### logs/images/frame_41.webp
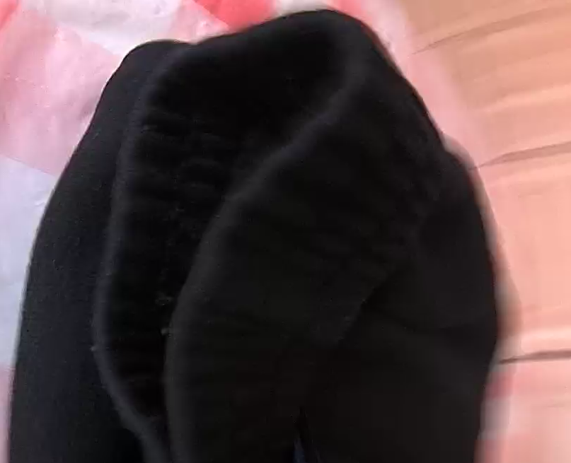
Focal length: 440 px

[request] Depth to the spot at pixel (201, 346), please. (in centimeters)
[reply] 7.9cm
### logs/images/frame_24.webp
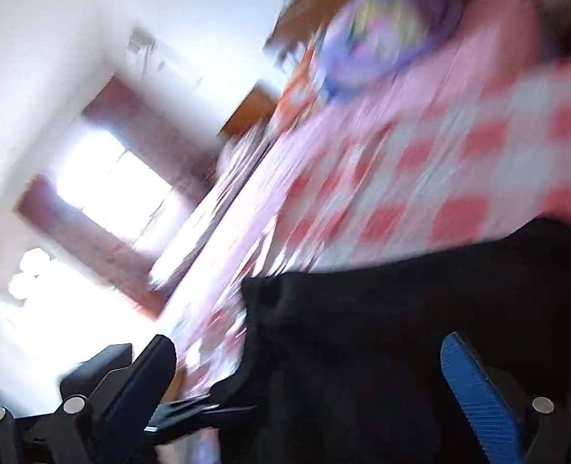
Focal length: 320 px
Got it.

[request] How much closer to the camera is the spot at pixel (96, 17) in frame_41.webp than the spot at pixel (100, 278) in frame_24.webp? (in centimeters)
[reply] 361.5cm
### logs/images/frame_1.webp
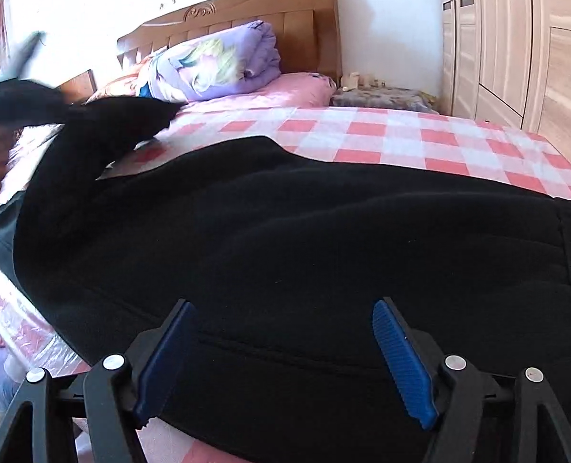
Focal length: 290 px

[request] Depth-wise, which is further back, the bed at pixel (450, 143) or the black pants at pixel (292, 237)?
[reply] the bed
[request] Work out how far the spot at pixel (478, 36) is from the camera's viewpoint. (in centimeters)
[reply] 66.3cm
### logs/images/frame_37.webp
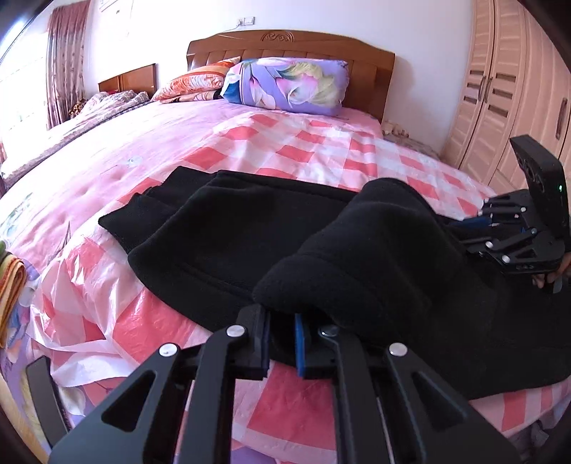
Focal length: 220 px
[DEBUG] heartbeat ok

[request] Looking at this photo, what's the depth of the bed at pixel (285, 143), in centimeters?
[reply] 37.9cm
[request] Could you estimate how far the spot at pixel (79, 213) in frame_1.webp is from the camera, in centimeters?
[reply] 29.3cm
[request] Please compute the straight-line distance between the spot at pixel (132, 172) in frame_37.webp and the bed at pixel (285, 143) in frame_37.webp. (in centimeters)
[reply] 39.0cm
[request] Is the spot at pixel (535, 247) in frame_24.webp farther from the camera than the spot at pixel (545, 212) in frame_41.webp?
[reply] no
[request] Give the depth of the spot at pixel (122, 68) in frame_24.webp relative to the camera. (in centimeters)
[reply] 366.2cm
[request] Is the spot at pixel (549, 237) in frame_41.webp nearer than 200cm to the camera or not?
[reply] yes
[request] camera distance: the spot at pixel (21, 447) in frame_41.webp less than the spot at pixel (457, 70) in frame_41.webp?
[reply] yes
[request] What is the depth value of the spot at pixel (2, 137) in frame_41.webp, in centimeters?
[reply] 10.1cm
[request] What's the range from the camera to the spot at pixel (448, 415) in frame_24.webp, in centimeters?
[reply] 16.4cm
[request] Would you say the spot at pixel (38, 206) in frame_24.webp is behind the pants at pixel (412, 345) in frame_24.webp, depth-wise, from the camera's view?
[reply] yes
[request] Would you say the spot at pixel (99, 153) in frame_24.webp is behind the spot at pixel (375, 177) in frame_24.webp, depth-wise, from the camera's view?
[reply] yes
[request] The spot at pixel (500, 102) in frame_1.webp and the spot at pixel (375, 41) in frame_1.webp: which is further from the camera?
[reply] the spot at pixel (375, 41) in frame_1.webp
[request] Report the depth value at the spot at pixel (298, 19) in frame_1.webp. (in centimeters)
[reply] 135.2cm
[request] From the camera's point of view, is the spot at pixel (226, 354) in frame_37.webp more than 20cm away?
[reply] no
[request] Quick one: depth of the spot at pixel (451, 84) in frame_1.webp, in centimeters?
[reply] 113.2cm
